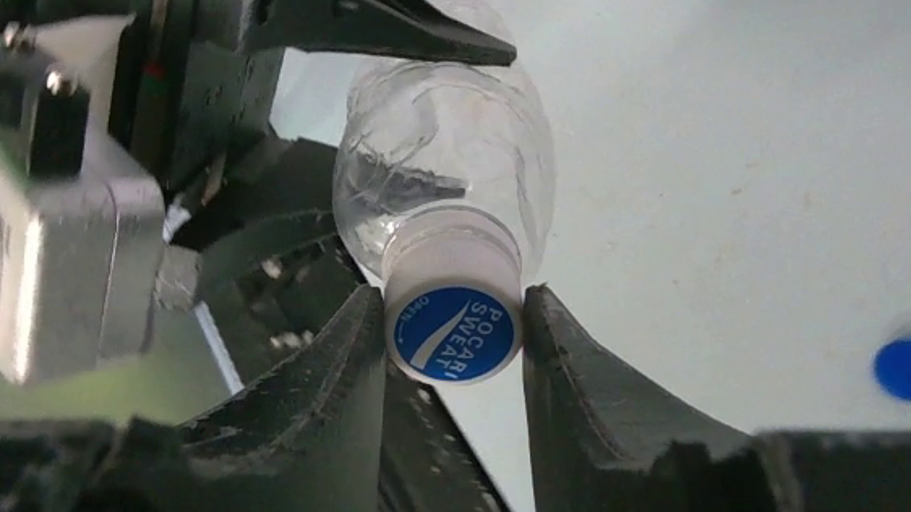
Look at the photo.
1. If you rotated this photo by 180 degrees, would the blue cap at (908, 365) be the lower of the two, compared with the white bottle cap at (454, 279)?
no
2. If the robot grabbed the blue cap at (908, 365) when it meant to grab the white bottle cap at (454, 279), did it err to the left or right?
right
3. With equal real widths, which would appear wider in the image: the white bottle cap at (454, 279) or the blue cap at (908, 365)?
the white bottle cap
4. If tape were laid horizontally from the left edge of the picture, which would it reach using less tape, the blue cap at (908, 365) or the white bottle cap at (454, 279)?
the white bottle cap
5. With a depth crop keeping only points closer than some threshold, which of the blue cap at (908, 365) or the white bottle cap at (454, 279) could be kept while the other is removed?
the white bottle cap
